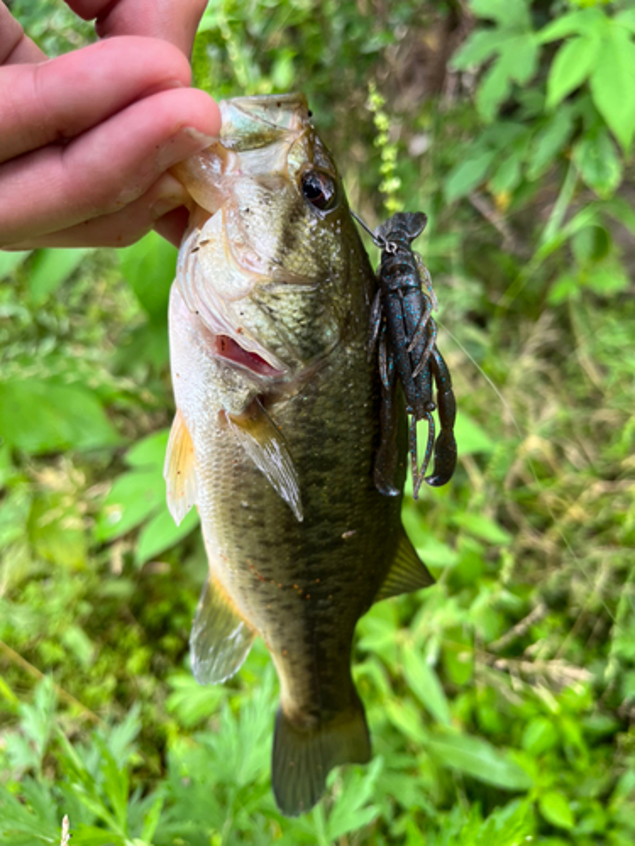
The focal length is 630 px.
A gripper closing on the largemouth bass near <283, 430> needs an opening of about seven centimetres.
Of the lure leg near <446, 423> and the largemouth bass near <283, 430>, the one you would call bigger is the largemouth bass.
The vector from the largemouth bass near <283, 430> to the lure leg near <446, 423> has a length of five centimetres.
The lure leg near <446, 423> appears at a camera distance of eighteen centimetres.
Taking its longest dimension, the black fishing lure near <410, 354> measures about eight centimetres.
